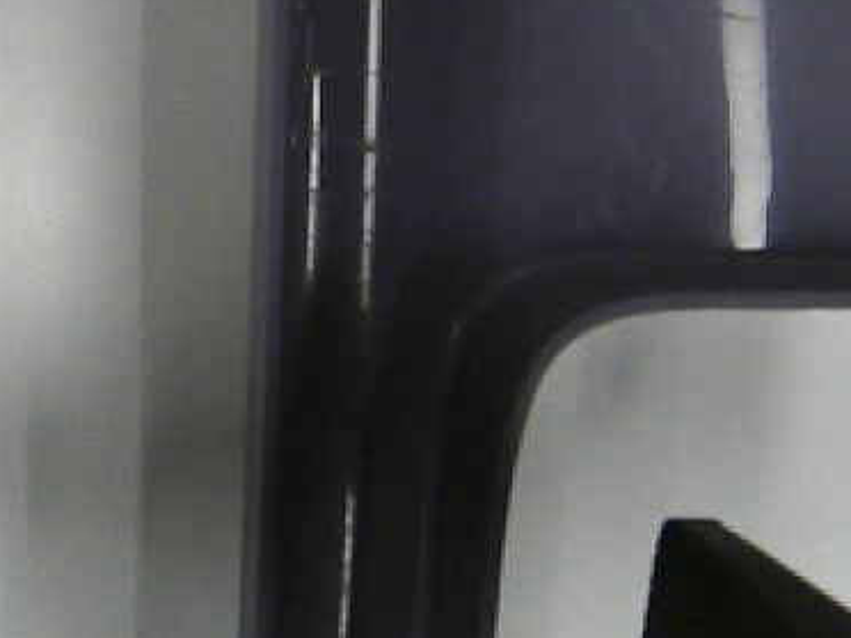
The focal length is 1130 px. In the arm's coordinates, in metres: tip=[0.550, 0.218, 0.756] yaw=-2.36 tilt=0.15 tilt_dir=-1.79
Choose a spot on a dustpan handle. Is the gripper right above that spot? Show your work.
Dustpan handle: pixel (353, 565)
Where the gripper would land: (242, 461)
Error right in the image ≈ 0.016 m
Error up in the image ≈ -0.015 m
Image right, in the arm's axes = (cos(yaw), sin(yaw)) = (cos(-2.36), sin(-2.36)) = (-0.710, -0.704)
Image up, in the arm's axes = (-sin(yaw), cos(yaw)) = (0.704, -0.710)
Move = error right × image right + error up × image up = 0.016 × (-0.710, -0.704) + (-0.015) × (0.704, -0.710) = (-0.022, -0.001) m
New position = tip + move = (0.550, 0.218) + (-0.022, -0.001) = (0.528, 0.217) m
Distance to move = √((-0.022)² + (-0.001)²) = 0.022 m
Lined up (within 0.02 m)? 0.022 ≥ 0.02, so no
